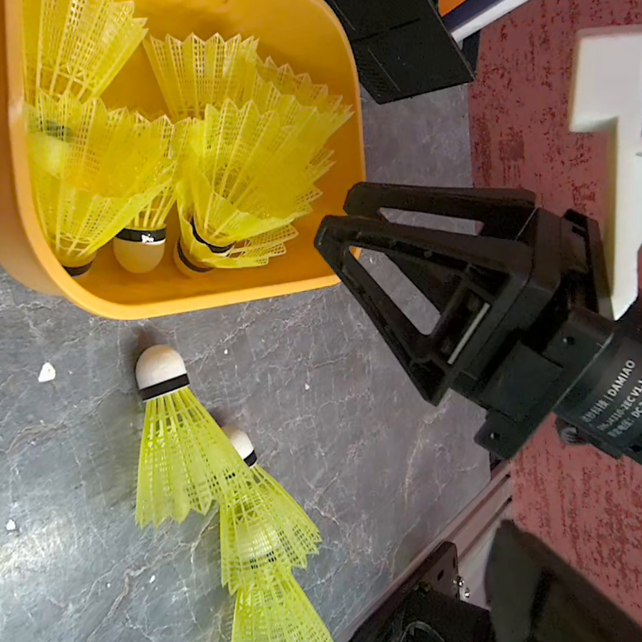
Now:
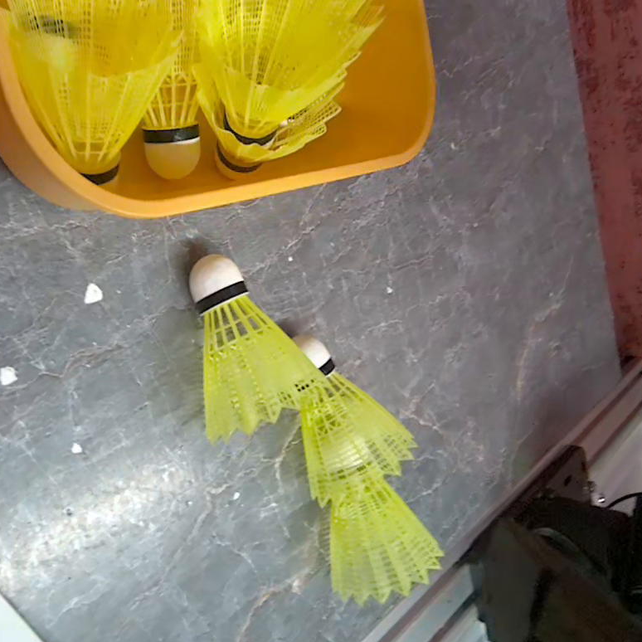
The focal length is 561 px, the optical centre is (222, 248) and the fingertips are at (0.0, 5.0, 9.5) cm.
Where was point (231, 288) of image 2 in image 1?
[175, 380]
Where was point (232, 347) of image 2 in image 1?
[168, 434]
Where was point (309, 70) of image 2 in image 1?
[270, 195]
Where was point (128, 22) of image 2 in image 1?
[123, 137]
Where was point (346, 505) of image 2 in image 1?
[253, 593]
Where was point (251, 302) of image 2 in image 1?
[190, 393]
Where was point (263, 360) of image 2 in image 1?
[195, 449]
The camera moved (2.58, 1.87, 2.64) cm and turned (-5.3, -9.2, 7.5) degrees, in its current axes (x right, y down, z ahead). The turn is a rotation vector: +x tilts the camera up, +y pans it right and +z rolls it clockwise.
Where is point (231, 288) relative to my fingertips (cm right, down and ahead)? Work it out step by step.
Same point in image 1: (175, 380)
Lens distortion: small
Without the rotation = (175, 380) rotated by (5.3, 9.2, -7.5) degrees = (279, 326)
Parallax in x = 279 - 231 = 48 px
Pixels from centre = 279 - 222 = 57 px
Depth = (focal length * move right - pixels from centre * move ahead) / parallax = (561 * 2.58 - 57 * 2.64) / 48 = (1447.38 - 150.48) / 48 = 1296.9 / 48 = 27.0 cm
Right of the camera = (x - centre x) * depth / focal length = (231 - 222) * 27.0 / 561 = 0.4 cm
Down from the camera = (y - centre y) * depth / focal length = (288 - 248) * 27.0 / 561 = 1.9 cm
From the fingertips = (right, down, depth) - fingertips = (0.4, 1.9, 27.0) - (0.0, 5.0, 9.5) = (0.4, -3.1, 17.5) cm
Is that point where the fingertips would close? no
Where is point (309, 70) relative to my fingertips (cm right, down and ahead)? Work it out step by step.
Same point in image 1: (270, 195)
Lens distortion: small, but non-square pixels can throw off triangulation
Depth by eye: about 22.9 cm
Right of the camera: about 3.6 cm
Down from the camera: about -6.8 cm
From the fingertips = (right, down, depth) - fingertips = (3.6, -6.8, 22.9) - (0.0, 5.0, 9.5) = (3.6, -11.8, 13.4) cm
Is that point where the fingertips would close? no
